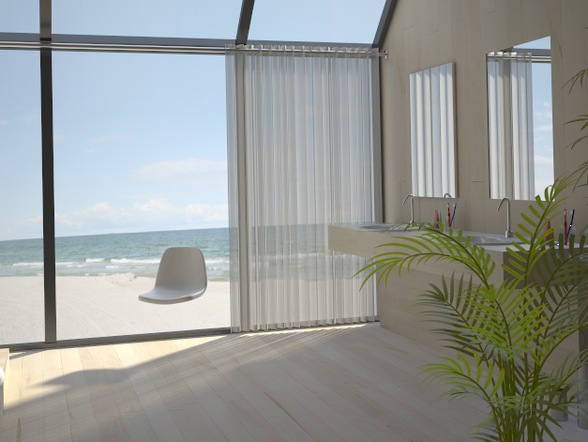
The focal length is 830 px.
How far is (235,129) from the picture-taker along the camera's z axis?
19.5 ft

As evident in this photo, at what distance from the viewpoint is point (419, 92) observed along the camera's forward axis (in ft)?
18.7

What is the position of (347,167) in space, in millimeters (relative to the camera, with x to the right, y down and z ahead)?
(402, -402, 6212)

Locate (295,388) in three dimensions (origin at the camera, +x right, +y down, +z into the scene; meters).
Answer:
(0.01, 0.90, 4.53)

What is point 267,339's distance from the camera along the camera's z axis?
19.4 feet

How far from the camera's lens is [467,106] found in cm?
513

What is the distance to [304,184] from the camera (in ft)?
20.1

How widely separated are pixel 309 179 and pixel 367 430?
2.69 metres

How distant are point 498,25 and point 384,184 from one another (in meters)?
1.95

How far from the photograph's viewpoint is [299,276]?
20.3 ft

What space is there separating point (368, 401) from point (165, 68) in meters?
12.7

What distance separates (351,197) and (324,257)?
501 millimetres

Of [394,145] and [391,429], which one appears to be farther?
[394,145]

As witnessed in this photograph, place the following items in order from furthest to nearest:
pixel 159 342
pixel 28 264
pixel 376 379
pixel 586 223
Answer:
pixel 28 264
pixel 159 342
pixel 376 379
pixel 586 223

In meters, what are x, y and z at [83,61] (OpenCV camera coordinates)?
(-3.99, -3.03, 15.64)

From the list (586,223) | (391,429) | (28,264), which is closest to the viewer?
(391,429)

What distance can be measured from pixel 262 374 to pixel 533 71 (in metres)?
2.29

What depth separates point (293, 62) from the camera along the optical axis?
19.8 feet

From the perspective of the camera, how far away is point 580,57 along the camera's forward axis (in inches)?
159

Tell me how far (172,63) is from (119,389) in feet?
39.8

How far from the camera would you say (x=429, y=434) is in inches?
145

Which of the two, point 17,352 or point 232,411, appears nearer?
point 232,411
